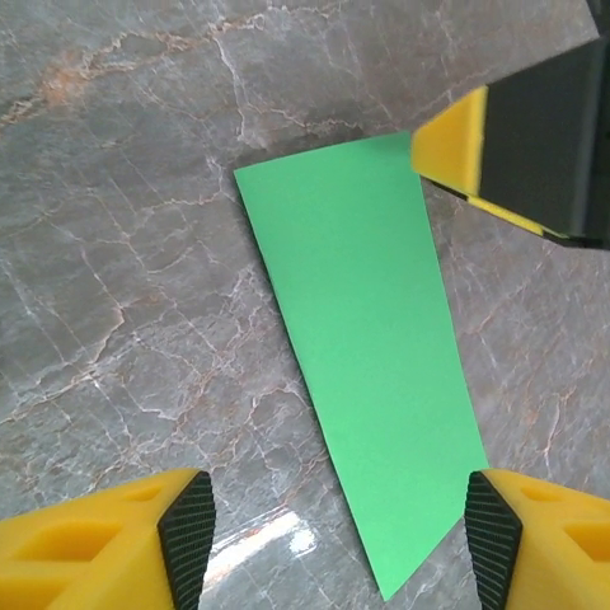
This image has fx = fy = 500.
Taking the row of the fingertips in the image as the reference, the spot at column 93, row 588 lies below it.
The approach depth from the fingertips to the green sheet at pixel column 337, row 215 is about 145 millimeters.
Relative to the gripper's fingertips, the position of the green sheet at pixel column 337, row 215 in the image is higher.
